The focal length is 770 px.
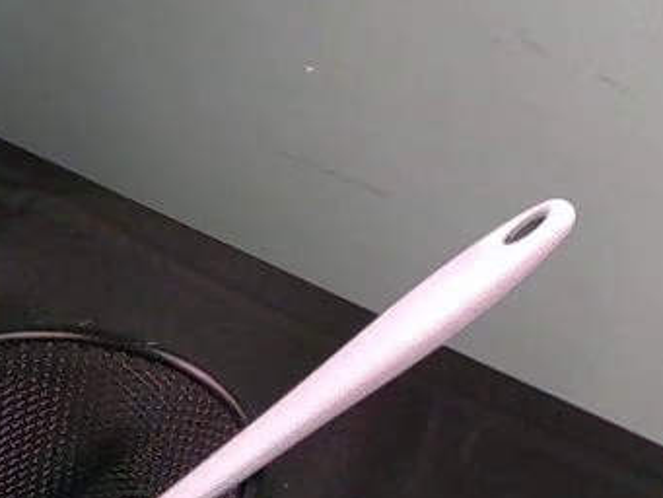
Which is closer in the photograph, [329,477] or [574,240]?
[329,477]

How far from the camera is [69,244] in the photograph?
0.44 metres

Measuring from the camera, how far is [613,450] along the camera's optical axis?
385 mm

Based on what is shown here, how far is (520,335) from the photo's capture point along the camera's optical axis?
75.4cm

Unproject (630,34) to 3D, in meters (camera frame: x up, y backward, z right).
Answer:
(0.180, -0.619, 0.250)

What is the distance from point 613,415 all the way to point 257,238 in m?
0.42

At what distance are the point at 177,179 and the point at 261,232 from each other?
108 mm

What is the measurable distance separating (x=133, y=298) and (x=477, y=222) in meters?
0.41

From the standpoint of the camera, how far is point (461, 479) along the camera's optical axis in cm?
34.3

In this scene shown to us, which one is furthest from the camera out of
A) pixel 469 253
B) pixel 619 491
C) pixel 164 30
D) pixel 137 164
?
pixel 137 164

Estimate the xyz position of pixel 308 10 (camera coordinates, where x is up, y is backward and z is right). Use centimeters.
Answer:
(22.3, -73.2, -2.0)

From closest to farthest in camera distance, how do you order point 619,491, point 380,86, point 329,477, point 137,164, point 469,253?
1. point 469,253
2. point 329,477
3. point 619,491
4. point 380,86
5. point 137,164

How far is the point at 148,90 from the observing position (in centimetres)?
83.3

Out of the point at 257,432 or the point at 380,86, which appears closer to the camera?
the point at 257,432

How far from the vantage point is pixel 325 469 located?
332 mm

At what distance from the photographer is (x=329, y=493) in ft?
1.05

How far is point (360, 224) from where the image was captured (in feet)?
2.58

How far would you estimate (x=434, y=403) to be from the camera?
1.272 feet

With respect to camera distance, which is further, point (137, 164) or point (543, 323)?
point (137, 164)

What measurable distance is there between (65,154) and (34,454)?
749 millimetres

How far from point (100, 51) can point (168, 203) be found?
171mm

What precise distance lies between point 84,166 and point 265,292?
53.2 cm

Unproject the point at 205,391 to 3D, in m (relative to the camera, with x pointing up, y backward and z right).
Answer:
(-0.037, -0.202, -0.032)
